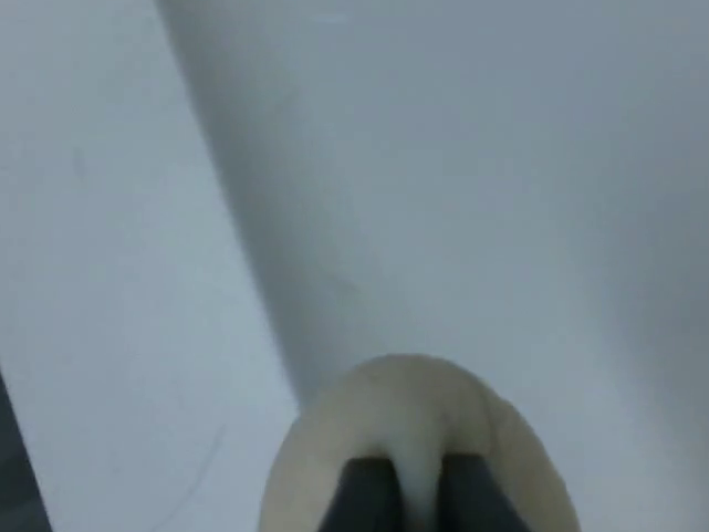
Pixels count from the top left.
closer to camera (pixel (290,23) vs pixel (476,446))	Pixel (476,446).
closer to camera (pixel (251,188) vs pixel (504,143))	Pixel (504,143).
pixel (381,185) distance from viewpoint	232 millimetres.
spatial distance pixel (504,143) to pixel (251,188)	68 millimetres.
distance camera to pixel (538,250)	211 millimetres.
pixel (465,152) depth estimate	222 millimetres.
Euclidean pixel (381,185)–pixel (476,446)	111 millimetres.
